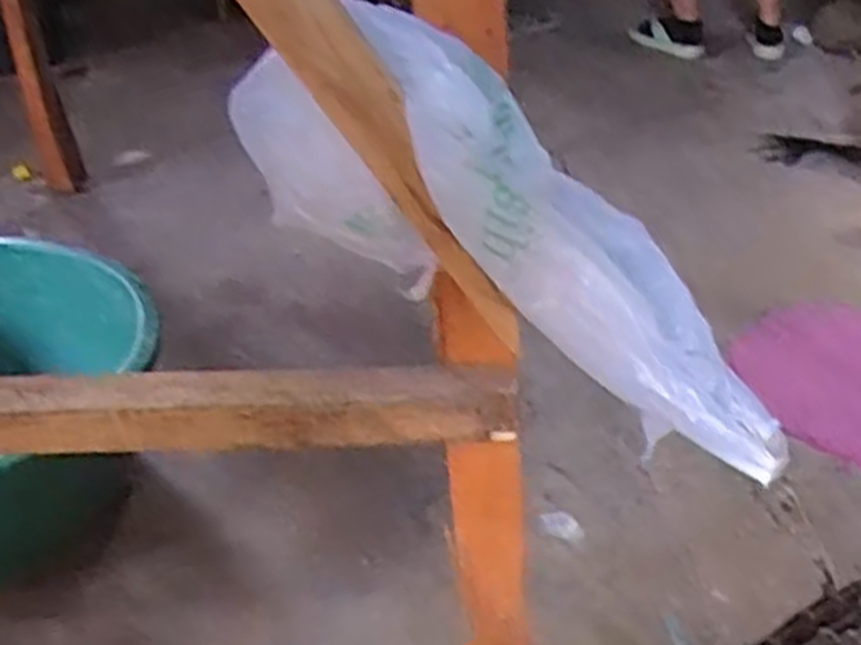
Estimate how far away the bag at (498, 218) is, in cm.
41.0
